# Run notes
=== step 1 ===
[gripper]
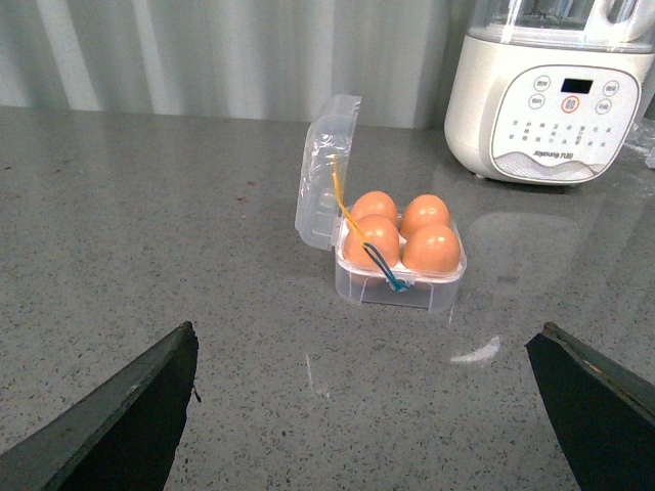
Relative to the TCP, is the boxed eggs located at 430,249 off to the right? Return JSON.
{"answer": true}
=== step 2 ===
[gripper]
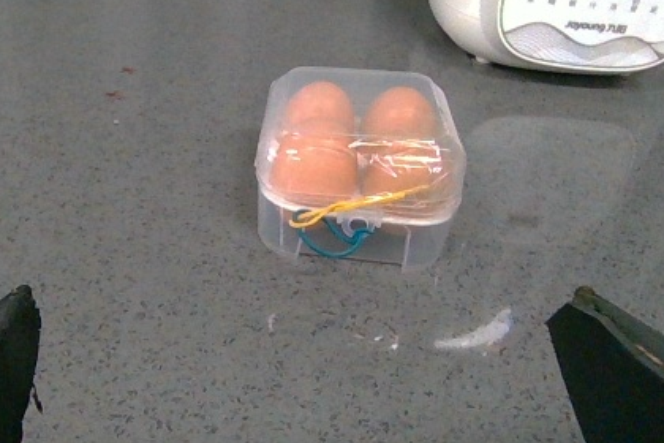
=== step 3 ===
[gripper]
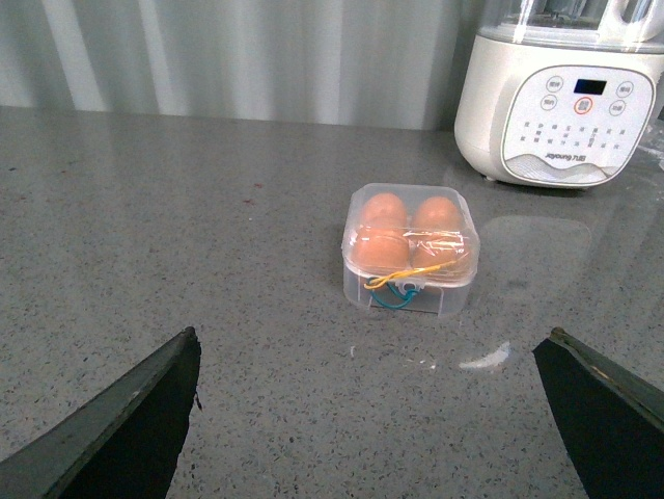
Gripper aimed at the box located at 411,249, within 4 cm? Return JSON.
{"answer": false}
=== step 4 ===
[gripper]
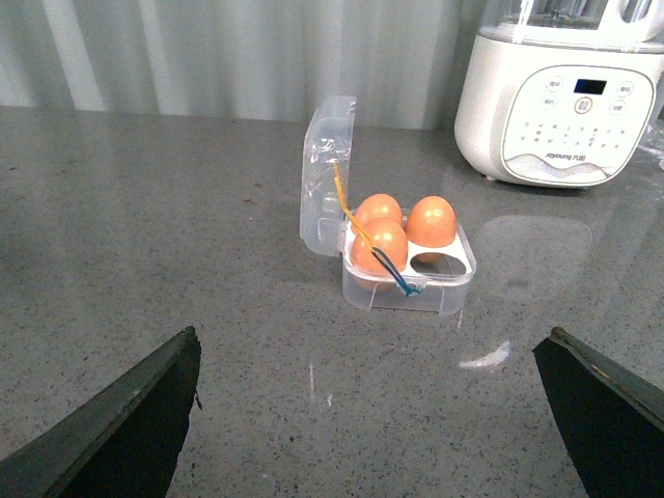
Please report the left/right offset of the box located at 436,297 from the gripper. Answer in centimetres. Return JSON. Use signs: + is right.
{"right_cm": 6.9}
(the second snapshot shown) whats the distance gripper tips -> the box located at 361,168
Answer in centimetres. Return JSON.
{"answer_cm": 20.0}
